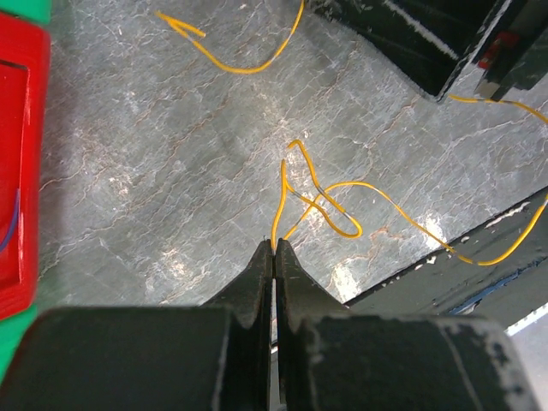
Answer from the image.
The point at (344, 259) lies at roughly 0.230 meters from the camera.
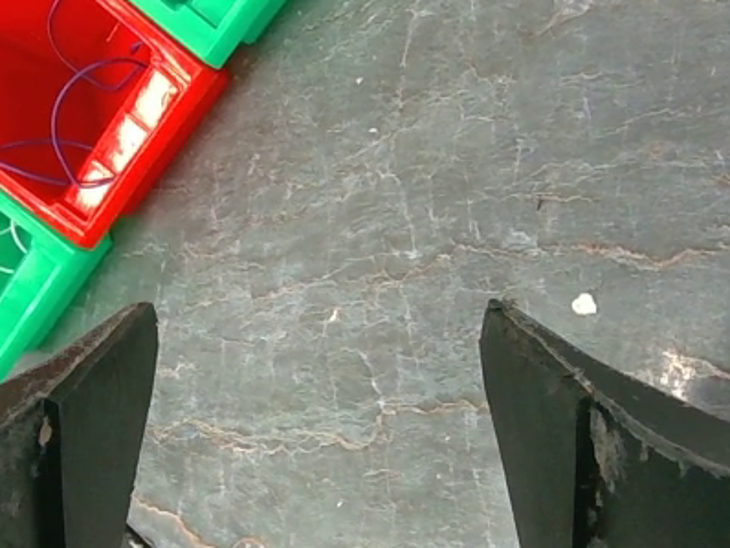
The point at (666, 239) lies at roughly 0.194 meters from the camera.
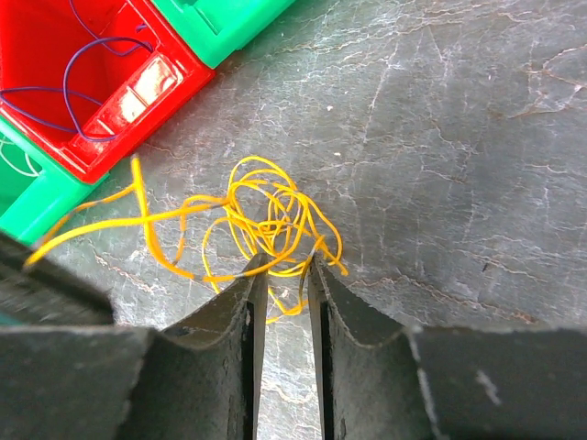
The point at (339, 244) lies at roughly 0.165 meters from the camera.
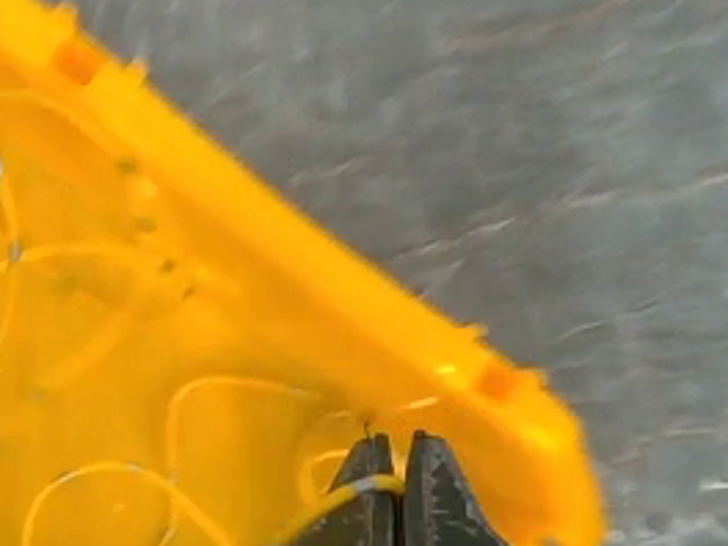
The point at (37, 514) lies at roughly 0.238 meters from the camera.
